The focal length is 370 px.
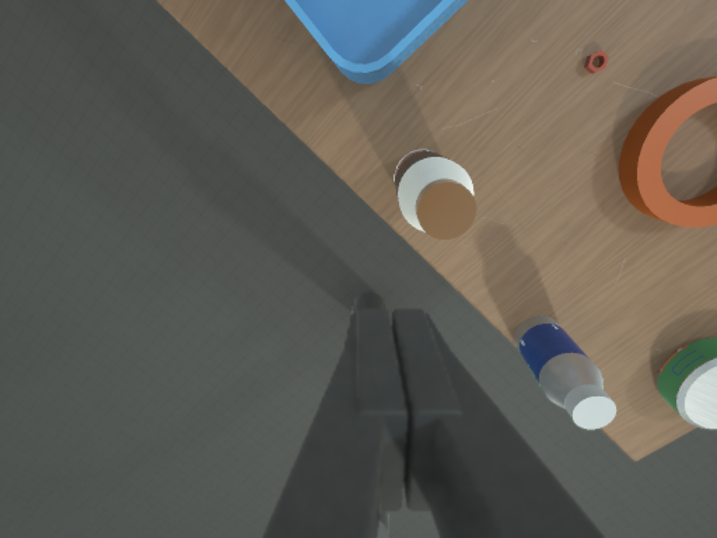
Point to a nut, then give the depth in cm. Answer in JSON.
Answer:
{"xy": [601, 65], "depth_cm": 27.7}

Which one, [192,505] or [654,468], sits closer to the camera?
[654,468]

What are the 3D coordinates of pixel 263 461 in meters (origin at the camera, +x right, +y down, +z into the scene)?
(-0.323, 0.658, 1.277)

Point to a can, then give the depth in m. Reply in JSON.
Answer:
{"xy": [692, 383], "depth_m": 0.335}

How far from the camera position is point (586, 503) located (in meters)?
1.258

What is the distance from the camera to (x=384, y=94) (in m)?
0.297

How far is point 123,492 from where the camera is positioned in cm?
137.4

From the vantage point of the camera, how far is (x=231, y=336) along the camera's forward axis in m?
1.103

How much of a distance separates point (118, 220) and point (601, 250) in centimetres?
108.6

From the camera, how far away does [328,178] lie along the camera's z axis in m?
0.921

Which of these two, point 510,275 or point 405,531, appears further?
point 405,531

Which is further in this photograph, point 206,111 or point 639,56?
point 206,111

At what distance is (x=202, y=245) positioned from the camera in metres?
1.005

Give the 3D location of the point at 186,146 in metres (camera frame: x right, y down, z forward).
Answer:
(-0.419, -0.299, 0.913)

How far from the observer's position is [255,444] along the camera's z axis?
1251mm

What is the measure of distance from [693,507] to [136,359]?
1868 mm

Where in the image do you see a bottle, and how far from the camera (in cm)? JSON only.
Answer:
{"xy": [439, 199], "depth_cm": 19.0}

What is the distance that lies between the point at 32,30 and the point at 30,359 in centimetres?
93.9

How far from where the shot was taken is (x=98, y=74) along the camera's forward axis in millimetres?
867

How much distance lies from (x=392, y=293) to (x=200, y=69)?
71.1 cm
